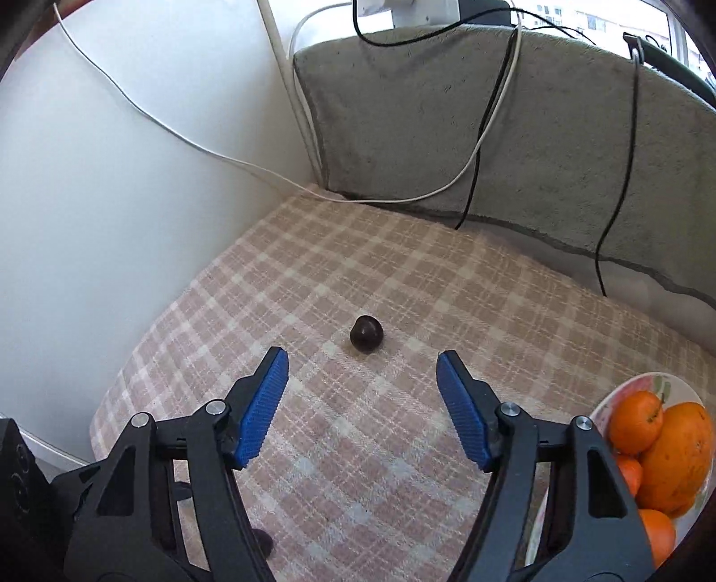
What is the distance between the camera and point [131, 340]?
approx. 25.2 centimeters
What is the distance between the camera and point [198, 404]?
approx. 19.0 centimeters
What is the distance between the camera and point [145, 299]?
approx. 25.8 centimeters
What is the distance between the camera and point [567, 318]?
approx. 17.4 centimeters
